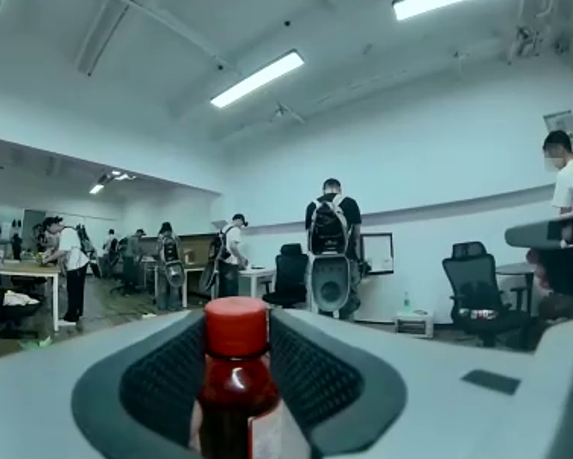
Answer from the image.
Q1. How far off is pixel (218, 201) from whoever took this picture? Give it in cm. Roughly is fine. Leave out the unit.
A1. 420

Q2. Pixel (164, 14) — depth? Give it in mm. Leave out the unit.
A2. 1533

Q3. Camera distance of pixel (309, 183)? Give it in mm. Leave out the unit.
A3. 3435

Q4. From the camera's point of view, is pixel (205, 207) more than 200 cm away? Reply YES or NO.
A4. YES

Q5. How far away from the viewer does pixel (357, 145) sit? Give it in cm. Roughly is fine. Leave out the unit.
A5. 307

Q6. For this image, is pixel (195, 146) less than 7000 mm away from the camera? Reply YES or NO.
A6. YES

